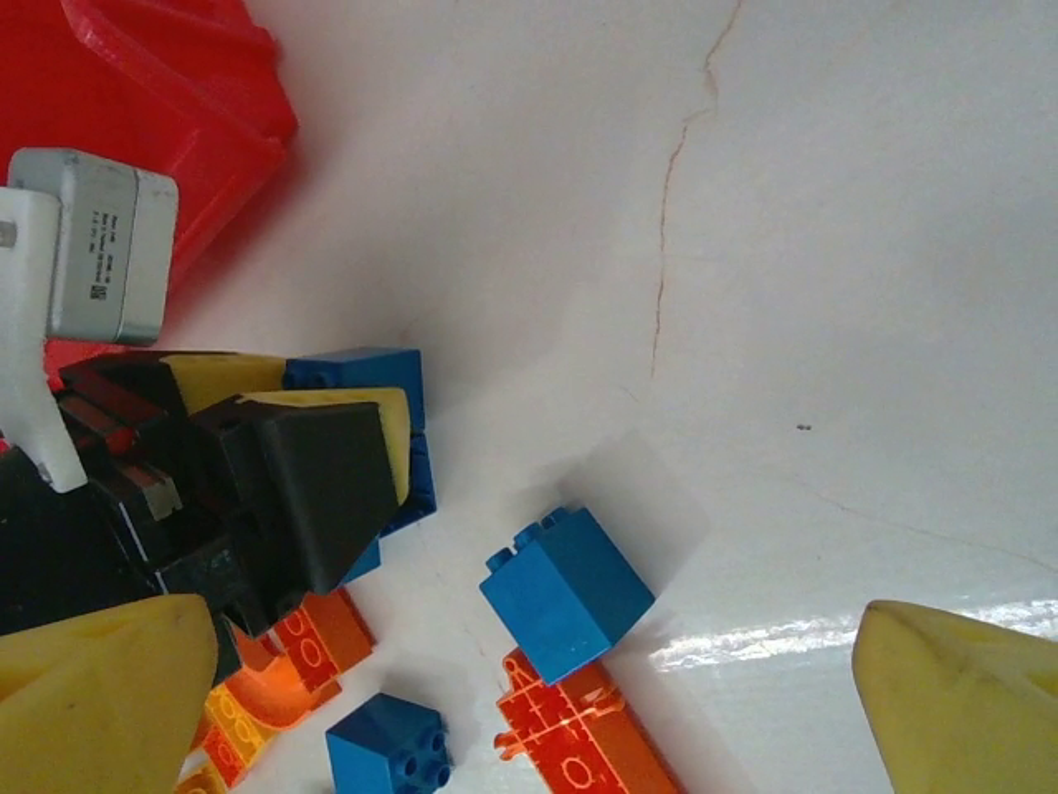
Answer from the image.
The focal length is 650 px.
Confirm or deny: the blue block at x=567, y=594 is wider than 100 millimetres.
no
